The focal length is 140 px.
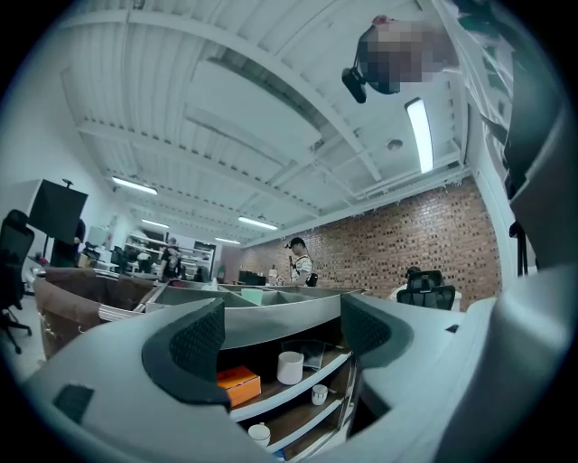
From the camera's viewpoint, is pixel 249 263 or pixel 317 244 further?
pixel 249 263

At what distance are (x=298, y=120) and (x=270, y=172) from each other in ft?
4.636

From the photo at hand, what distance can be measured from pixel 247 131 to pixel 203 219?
4474mm

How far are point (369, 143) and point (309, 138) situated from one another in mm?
1091

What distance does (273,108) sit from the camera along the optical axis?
111.2cm

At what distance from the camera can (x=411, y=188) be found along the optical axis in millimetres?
2154

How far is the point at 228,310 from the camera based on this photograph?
0.727 ft

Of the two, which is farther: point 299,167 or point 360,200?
point 360,200

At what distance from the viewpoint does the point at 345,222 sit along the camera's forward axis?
3.496 meters

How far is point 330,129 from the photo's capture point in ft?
5.381

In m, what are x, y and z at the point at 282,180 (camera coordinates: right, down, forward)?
(-0.147, -1.090, 2.825)

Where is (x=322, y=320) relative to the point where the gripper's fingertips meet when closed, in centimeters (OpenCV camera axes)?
(10.0, 23.3, 27.3)

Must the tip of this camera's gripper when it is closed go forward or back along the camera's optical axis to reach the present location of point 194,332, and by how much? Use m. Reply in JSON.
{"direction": "back", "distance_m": 0.062}

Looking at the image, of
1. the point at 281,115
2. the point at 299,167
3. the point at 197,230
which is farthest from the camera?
the point at 197,230

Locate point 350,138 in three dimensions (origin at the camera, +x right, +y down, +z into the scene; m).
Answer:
(0.863, -1.289, 1.595)

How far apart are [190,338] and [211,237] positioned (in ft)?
19.175

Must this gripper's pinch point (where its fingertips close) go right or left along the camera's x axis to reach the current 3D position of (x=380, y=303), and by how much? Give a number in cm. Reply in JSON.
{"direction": "right", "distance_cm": 4.2}

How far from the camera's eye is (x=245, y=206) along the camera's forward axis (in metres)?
3.990

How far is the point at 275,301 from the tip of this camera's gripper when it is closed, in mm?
510

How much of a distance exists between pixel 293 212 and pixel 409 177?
316.8 cm

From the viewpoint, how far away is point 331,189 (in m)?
2.947

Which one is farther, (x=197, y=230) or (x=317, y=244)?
(x=197, y=230)

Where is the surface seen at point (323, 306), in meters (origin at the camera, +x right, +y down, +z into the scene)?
(0.111, 0.240, 0.396)

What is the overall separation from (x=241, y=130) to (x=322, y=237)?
3.343m

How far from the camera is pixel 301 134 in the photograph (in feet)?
4.631

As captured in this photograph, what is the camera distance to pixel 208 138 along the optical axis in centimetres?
171.1

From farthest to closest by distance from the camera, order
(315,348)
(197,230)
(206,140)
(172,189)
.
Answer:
(197,230) → (172,189) → (206,140) → (315,348)
